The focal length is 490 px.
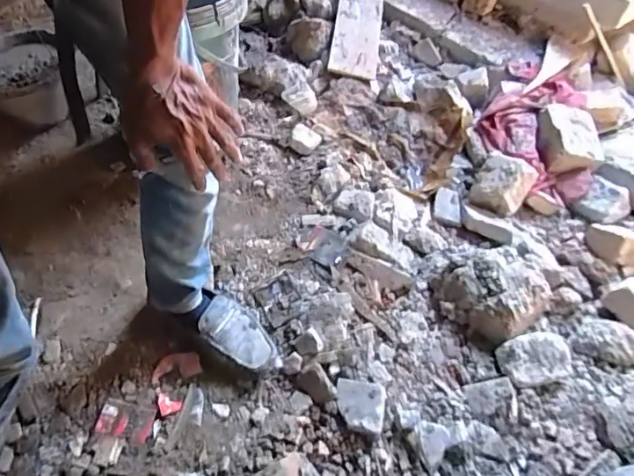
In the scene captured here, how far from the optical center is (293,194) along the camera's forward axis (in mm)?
1099

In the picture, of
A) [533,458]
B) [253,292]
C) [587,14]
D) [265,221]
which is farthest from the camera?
[587,14]

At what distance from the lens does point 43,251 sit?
0.986 m

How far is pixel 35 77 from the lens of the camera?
106.9 cm

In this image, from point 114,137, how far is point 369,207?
0.667 meters

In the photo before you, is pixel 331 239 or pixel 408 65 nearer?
pixel 331 239

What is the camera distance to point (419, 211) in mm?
1127

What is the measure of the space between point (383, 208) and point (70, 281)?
673 mm

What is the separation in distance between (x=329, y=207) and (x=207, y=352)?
0.401 metres

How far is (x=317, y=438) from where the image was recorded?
814 mm

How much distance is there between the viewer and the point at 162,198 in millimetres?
656

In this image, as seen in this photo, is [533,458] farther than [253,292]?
No

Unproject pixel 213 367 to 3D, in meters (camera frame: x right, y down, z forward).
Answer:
(-0.190, 0.229, 0.881)

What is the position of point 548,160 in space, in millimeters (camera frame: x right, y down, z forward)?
(520, -183, 1218)

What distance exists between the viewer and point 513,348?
892mm

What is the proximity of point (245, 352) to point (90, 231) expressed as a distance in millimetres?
445

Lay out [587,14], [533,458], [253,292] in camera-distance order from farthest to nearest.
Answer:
[587,14] > [253,292] > [533,458]

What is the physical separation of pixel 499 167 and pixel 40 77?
1.071 meters

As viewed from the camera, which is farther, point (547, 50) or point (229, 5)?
point (547, 50)

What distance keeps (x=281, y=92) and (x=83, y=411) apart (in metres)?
0.883

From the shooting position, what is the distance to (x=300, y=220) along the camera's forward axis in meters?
1.067

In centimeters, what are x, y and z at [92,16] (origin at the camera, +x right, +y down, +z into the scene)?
(-23.9, -23.6, 48.4)

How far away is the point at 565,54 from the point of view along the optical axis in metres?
1.407
